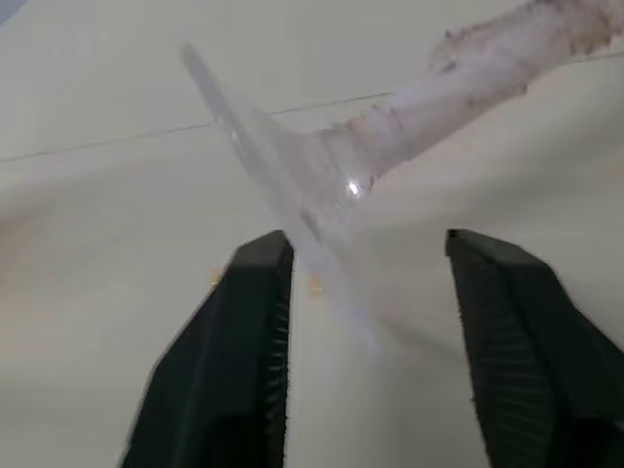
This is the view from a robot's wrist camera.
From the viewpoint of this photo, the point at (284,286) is 7.8 cm away.
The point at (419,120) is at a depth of 11.3 cm.
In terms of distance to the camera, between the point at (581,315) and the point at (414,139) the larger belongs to the point at (414,139).
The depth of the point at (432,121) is 11.3 cm.
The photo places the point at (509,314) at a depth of 7.0 cm.
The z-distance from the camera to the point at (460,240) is 9.3 cm.
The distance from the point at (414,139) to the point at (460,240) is 3.0 cm.
